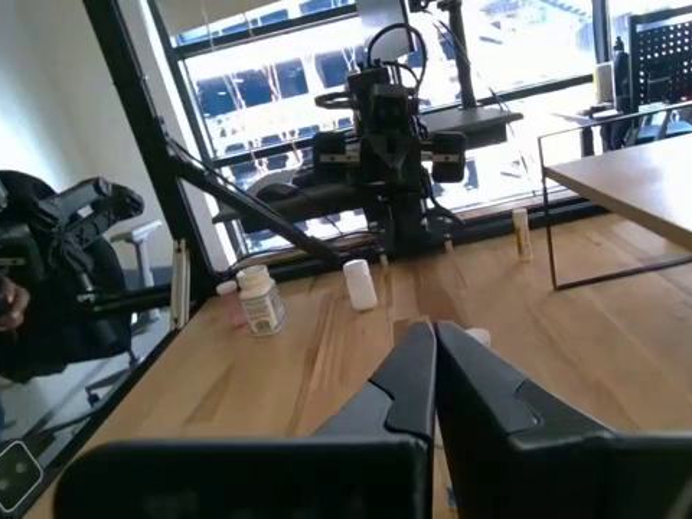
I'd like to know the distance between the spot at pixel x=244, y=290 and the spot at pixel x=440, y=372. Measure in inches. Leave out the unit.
21.0
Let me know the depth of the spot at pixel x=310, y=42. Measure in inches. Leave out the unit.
120.8
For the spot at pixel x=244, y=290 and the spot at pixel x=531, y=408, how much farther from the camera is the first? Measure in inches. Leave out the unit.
21.1
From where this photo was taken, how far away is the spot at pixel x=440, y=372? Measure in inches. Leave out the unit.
3.3
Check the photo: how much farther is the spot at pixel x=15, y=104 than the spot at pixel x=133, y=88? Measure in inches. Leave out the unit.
69.4
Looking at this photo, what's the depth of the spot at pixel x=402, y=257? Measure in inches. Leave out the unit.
29.5
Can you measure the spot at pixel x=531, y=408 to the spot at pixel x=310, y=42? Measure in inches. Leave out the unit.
131.5
